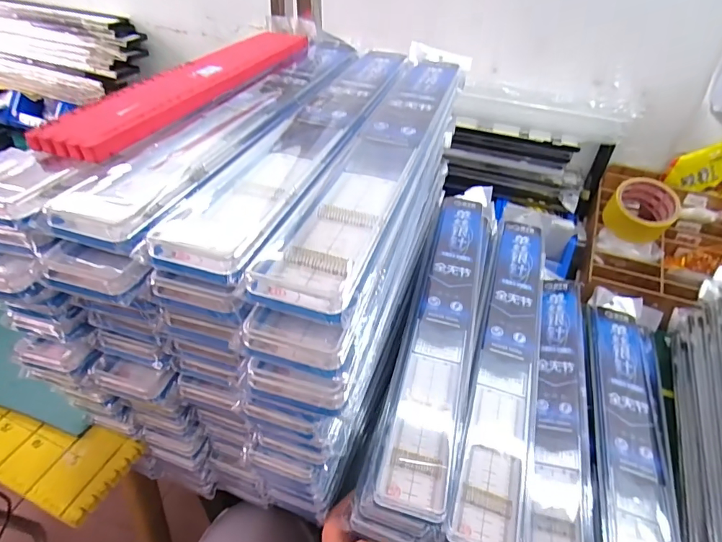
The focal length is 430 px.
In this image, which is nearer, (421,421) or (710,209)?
(421,421)

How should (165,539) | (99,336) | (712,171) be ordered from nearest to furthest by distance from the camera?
(99,336) < (712,171) < (165,539)

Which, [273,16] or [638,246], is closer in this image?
[273,16]

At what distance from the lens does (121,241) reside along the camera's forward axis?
0.24 metres

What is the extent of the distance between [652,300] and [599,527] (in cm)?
36.0

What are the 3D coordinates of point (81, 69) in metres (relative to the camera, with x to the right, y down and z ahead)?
(-0.501, -0.361, 0.768)

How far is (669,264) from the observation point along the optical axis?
24.86 inches

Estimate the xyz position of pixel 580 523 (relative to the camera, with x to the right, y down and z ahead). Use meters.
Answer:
(0.206, 0.237, 0.403)

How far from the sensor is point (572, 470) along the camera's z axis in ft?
1.46

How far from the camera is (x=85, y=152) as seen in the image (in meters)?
0.27

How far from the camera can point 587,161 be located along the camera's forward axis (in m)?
0.70

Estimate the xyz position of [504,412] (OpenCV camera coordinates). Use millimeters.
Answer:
(137, 135, 410)

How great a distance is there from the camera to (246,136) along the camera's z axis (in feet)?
1.12

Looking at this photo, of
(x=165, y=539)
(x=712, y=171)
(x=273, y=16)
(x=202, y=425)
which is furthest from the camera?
(x=165, y=539)

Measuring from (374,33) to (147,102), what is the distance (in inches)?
18.85

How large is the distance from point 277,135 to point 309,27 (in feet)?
0.94

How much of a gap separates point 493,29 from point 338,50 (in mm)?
274

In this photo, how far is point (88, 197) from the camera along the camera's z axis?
260 millimetres

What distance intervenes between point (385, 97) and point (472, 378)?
0.939 ft

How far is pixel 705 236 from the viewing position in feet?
2.15

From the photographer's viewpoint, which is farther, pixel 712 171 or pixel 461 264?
pixel 712 171

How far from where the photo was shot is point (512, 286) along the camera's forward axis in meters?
0.52

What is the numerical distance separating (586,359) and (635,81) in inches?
16.41
